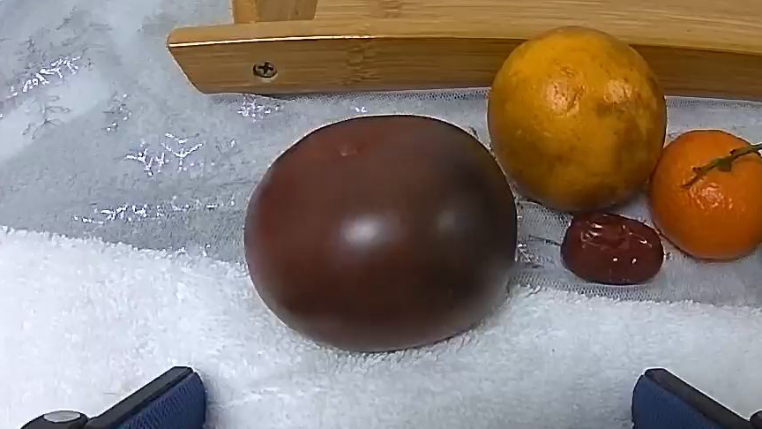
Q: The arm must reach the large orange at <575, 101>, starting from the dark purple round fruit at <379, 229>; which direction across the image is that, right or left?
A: right
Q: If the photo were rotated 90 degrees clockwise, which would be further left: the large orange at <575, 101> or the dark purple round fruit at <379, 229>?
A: the dark purple round fruit
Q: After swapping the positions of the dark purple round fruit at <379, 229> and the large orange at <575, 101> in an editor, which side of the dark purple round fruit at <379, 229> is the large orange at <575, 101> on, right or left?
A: left
